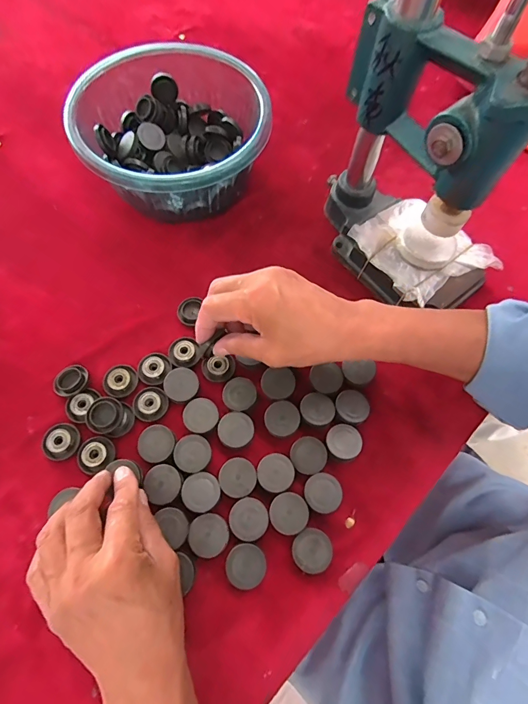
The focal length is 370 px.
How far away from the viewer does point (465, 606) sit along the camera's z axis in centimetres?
31.9

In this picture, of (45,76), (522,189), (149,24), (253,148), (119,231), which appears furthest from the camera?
(149,24)

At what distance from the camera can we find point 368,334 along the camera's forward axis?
282 mm

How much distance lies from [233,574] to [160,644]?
0.07 metres

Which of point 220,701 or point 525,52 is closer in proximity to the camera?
point 220,701

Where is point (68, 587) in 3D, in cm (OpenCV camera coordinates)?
(-12.5, 15.0, 23.7)

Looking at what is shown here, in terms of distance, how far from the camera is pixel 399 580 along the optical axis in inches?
15.72

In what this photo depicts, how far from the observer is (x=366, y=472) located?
1.141ft

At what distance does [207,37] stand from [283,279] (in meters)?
0.53

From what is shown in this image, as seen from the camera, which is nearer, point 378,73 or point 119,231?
point 378,73

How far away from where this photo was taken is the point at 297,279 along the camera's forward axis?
0.30m

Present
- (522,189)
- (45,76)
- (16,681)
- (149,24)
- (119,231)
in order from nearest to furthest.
(16,681), (119,231), (522,189), (45,76), (149,24)

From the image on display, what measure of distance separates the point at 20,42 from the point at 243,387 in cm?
65.1

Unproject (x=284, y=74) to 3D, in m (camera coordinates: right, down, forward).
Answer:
(0.030, -0.411, 0.549)

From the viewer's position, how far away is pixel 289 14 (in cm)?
62.2

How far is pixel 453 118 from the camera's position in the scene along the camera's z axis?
0.878 feet

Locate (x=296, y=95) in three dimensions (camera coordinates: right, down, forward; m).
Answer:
(0.047, -0.367, 0.532)

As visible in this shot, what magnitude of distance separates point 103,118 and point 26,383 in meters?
0.32

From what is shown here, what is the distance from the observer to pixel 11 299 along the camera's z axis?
411 mm

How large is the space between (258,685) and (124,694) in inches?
4.20

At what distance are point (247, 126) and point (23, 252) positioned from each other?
308 mm

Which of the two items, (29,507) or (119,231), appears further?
(119,231)

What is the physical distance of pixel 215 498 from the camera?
32.2cm
